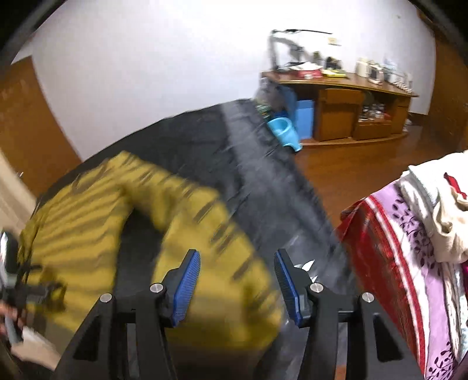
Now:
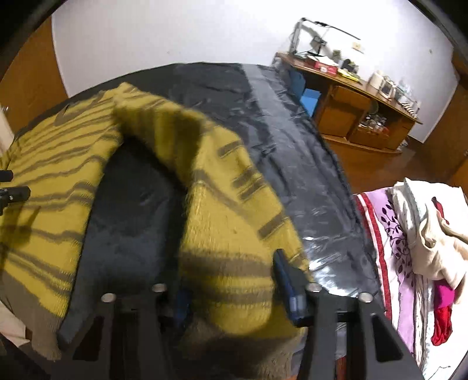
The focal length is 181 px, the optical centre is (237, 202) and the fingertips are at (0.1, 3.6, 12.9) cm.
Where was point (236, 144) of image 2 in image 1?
[211, 204]
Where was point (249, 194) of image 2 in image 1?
[223, 247]
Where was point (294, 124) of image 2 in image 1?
[269, 162]
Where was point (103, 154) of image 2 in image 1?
[117, 225]
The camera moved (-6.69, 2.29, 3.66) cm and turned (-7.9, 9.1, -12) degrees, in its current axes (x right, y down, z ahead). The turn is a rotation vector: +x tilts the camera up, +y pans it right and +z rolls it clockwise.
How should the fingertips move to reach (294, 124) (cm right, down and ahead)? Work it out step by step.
Same point in image 1: (269, 162)
Lens distortion: too large to triangulate
Estimated depth ~ 26.1 cm
Right of the camera ~ 9.2 cm
Down from the camera ~ -12.6 cm
Offset = (right, down, depth) - fingertips = (9.2, -12.6, 26.1) - (0.1, 3.6, 12.9) = (9.1, -16.2, 13.2) cm
If I closed now, would that point be between the fingertips? no
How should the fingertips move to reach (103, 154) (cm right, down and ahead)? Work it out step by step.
Same point in image 1: (117, 225)
Lens distortion: large, but it mostly cancels out here
Corrected for the turn = (117, 225) rotated by (7.9, -9.1, 12) degrees = (70, 169)
Shift in x = 70 - 103 = -33 px
Pixels from centre = 70 - 237 = -167 px
Depth = (focal length * move right - pixels from centre * move ahead) / shift = (181 * (-6.69) - (-167) * 3.66) / (-33) = (-1210.89 - (-611.22)) / (-33) = -599.67 / (-33) = 18.2 cm
Right of the camera ~ -17.6 cm
Down from the camera ~ -6.3 cm
Offset = (right, down, depth) - fingertips = (-17.6, -6.3, 18.2) - (0.1, 3.6, 12.9) = (-17.7, -9.9, 5.3) cm
If I closed now, would that point be between the fingertips? no
